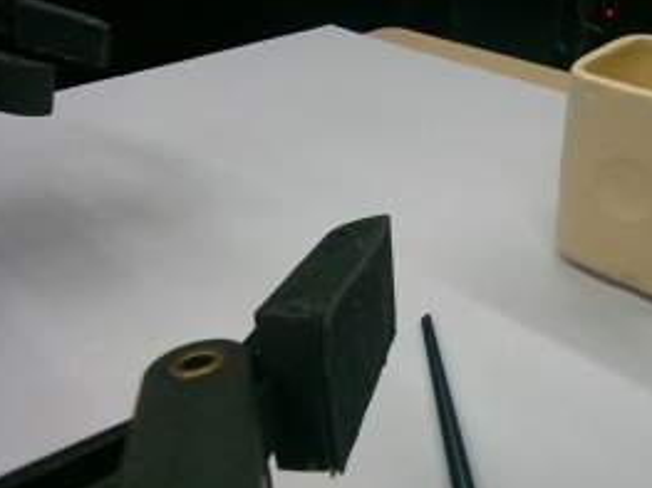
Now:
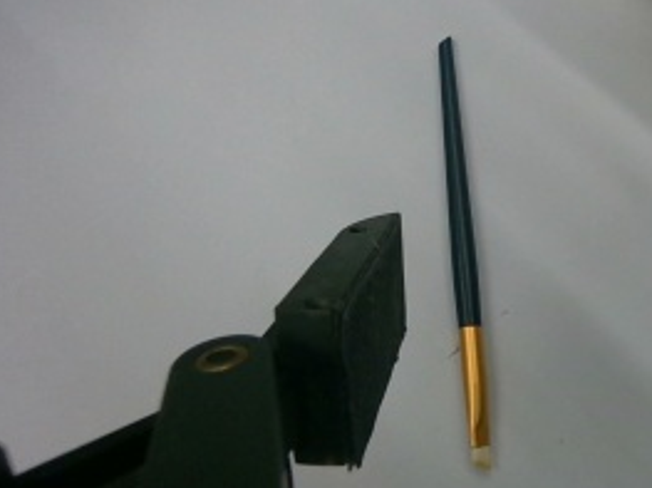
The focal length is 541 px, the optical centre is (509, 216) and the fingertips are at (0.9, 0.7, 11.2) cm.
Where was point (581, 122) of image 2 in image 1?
[538, 360]
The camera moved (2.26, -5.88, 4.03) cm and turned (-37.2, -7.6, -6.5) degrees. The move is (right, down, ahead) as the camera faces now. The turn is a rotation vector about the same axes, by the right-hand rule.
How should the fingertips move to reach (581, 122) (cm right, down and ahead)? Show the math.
Match in image 1: (538, 360)
Lens distortion: small
Without the rotation = (538, 360) rotated by (37.2, 7.6, 6.5) degrees = (620, 1)
Shift in y = 1 - 122 = -121 px
Pixels from centre = 1 - 216 = -215 px
Depth = (focal length * move down - pixels from centre * move ahead) / shift = (541 * (-5.88) - (-215) * 4.03) / (-121) = (-3181.08 - (-866.45)) / (-121) = -2314.63 / (-121) = 19.1 cm
Right of the camera = (x - centre x) * depth / focal length = (581 - 509) * 19.1 / 541 = 2.5 cm
Down from the camera = (y - centre y) * depth / focal length = (122 - 216) * 19.1 / 541 = -3.3 cm
From the fingertips = (right, down, depth) - fingertips = (2.5, -3.3, 19.1) - (0.9, 0.7, 11.2) = (1.6, -4.0, 7.9) cm
If I closed now, would that point be between the fingertips? no
